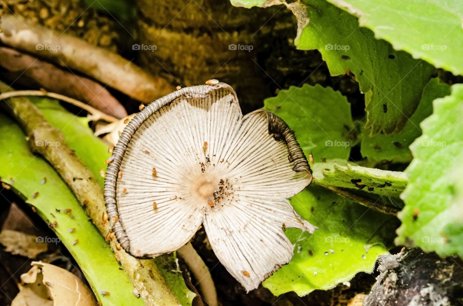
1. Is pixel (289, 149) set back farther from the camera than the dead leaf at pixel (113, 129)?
No.
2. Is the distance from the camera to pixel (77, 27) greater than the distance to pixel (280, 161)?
Yes.
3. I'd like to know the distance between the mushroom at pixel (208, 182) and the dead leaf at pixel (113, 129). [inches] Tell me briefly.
Approximately 2.3 inches.
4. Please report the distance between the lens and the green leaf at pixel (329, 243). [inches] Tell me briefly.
Looks like 8.1 inches.
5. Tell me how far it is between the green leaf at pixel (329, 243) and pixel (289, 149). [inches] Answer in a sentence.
That's roughly 1.5 inches.
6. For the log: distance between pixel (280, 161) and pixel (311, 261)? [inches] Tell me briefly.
approx 1.4 inches
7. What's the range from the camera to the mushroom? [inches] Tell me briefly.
7.5 inches.
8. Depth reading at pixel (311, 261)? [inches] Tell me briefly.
Depth: 8.0 inches.
